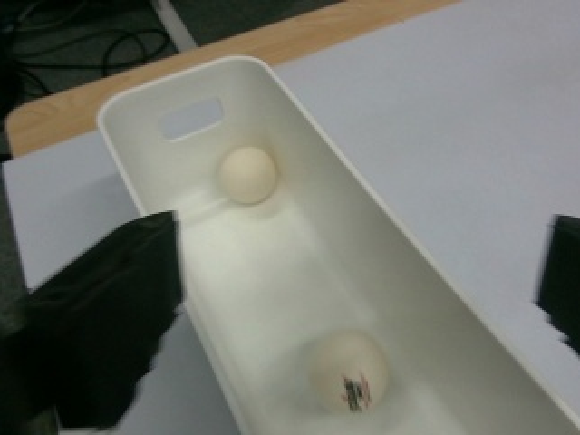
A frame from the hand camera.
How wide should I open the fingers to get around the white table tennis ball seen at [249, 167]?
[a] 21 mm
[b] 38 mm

b

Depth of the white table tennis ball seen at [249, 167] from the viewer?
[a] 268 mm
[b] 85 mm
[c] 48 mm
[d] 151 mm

a

